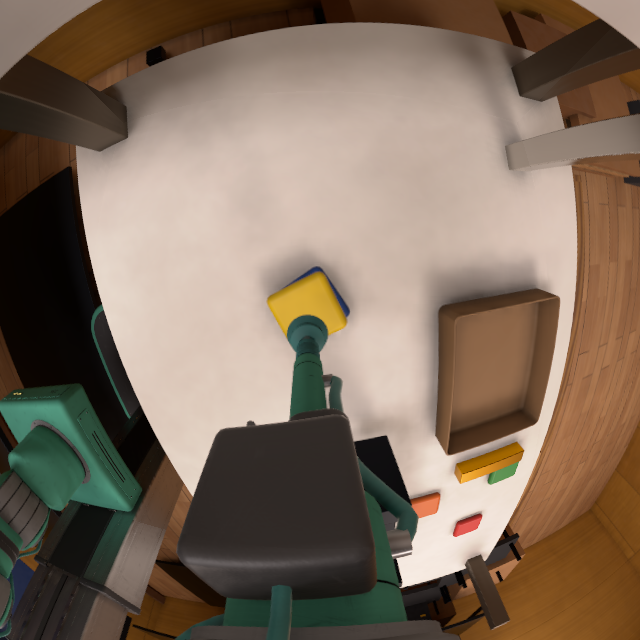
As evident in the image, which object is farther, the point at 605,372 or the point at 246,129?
the point at 605,372

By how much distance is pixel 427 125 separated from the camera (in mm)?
276

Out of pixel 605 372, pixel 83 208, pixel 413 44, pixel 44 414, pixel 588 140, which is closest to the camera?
pixel 588 140

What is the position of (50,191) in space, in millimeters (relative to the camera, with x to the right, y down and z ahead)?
(-1190, -568, 802)

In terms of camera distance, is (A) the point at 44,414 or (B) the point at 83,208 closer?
(B) the point at 83,208

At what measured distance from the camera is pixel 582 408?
143.4 cm

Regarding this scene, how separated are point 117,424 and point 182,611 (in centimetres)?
333.8

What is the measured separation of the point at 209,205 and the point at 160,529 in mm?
706

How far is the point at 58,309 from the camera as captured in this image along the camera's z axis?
3.186 ft

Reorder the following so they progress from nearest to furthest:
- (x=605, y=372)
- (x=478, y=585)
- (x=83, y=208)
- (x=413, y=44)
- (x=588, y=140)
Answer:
1. (x=588, y=140)
2. (x=413, y=44)
3. (x=83, y=208)
4. (x=478, y=585)
5. (x=605, y=372)

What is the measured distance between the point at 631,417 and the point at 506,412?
126.69 inches

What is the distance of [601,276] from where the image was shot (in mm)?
1128

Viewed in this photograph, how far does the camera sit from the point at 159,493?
0.549 metres

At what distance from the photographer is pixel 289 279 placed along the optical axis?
1.078ft

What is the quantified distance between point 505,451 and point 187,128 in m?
0.705

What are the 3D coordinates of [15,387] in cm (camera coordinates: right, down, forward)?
(-209.3, 46.4, 117.4)

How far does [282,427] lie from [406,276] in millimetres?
305

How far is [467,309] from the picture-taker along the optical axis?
1.025 ft

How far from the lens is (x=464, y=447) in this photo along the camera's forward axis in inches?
14.67

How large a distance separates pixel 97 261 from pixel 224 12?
3.896 feet

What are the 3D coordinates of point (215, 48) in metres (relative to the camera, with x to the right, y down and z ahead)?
(-0.128, -0.333, 0.230)

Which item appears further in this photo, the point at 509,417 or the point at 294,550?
the point at 509,417

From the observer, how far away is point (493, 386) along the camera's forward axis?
1.279 ft
